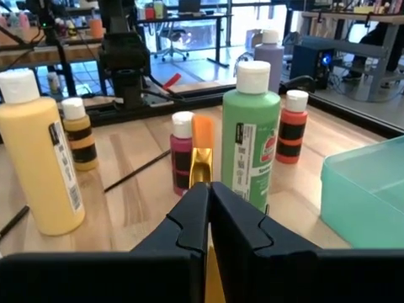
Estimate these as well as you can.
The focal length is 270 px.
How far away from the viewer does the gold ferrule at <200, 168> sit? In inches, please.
Approximately 5.1 inches.
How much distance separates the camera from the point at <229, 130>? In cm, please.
Approximately 24.2 centimetres.
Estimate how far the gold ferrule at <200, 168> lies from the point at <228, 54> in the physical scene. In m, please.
Approximately 4.910 metres.
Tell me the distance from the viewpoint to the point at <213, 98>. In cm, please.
Approximately 59.2 centimetres.
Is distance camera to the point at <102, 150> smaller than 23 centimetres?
Nope.
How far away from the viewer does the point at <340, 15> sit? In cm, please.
Approximately 301.5 centimetres.
